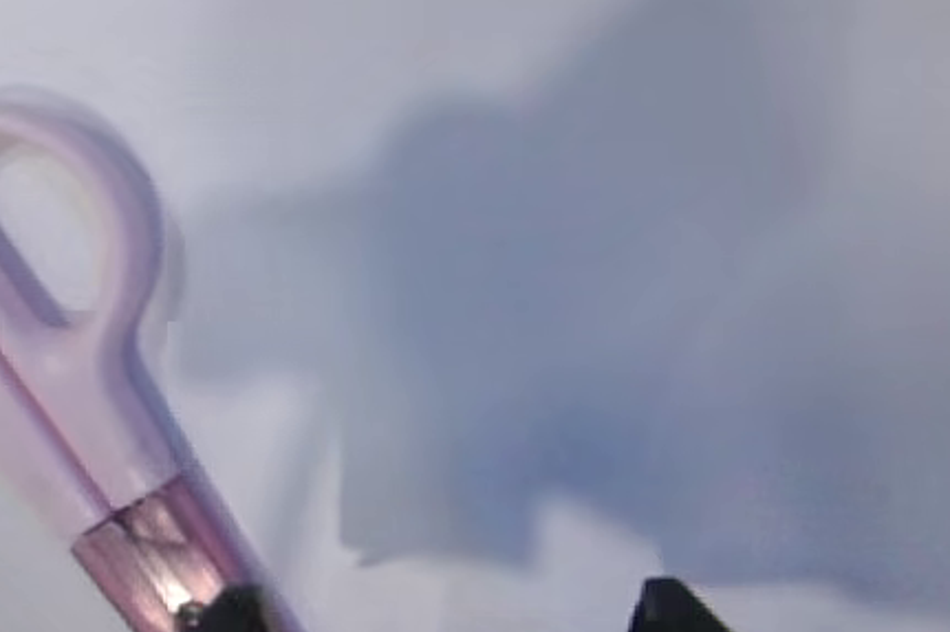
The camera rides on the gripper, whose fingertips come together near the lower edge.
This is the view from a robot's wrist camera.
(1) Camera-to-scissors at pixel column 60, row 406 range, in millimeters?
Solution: 152
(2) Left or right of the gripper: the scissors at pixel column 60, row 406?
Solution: left
